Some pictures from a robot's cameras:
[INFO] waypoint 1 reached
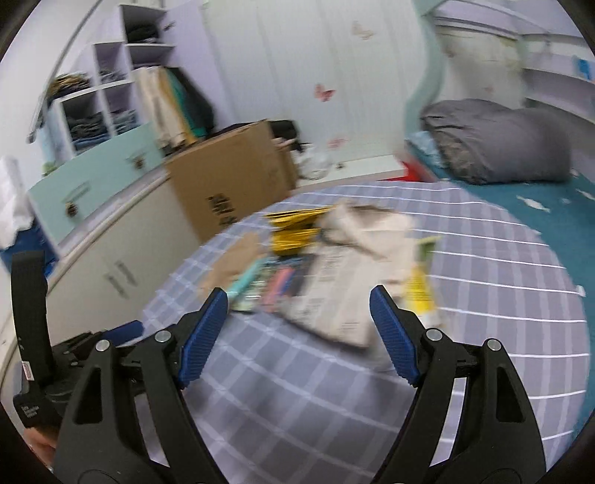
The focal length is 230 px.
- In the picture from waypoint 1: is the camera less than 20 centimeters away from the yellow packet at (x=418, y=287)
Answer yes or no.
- Yes.
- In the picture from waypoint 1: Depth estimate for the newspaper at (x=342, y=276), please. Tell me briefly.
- About 18.9 centimeters from the camera.
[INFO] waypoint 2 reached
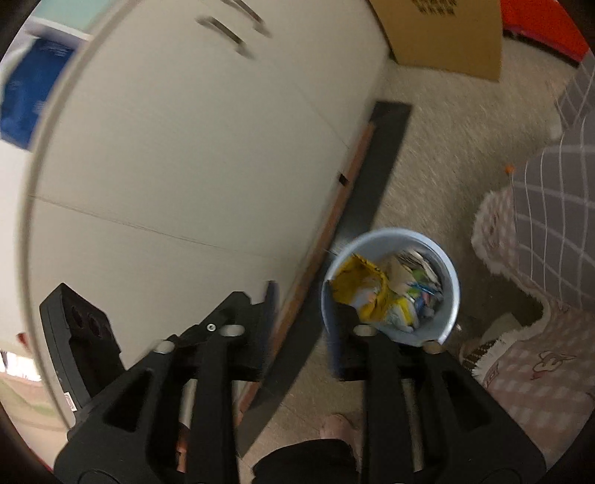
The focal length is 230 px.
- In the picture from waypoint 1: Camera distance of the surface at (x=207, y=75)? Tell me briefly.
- 118.0 centimeters from the camera.
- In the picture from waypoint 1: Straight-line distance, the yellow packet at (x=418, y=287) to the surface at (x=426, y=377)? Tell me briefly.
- They're about 10.8 centimeters apart.
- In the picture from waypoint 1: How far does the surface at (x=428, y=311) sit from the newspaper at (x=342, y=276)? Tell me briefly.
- approx 8.1 centimeters
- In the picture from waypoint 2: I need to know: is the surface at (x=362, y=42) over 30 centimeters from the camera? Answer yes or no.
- Yes.
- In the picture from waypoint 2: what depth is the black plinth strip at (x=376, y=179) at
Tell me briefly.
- The depth is 67.5 centimeters.
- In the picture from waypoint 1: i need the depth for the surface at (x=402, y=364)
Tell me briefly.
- About 6.7 centimeters from the camera.
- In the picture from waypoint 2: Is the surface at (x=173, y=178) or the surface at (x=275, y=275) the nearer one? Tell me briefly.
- the surface at (x=173, y=178)
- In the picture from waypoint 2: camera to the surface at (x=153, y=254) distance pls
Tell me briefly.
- That's 33.7 centimeters.
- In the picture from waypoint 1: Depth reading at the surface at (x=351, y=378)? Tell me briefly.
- It's roughly 14.7 centimeters from the lens.
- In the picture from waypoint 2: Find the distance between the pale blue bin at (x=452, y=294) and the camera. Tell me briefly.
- The pale blue bin at (x=452, y=294) sits about 29.0 centimeters away.
